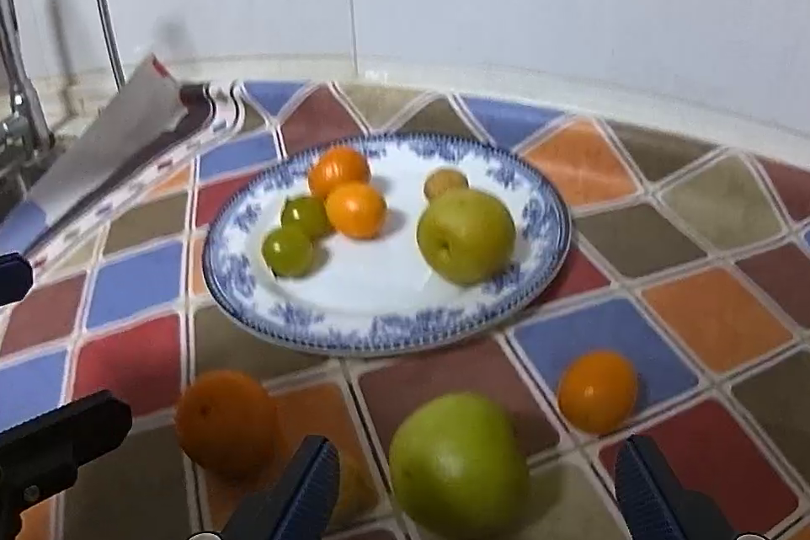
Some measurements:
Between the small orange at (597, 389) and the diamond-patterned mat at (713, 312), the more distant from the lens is the diamond-patterned mat.
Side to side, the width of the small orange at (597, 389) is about 3.2 centimetres.
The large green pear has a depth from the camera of 15.0 centimetres.
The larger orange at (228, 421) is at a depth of 17.0 centimetres.
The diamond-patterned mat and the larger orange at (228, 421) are 24.1 centimetres apart.
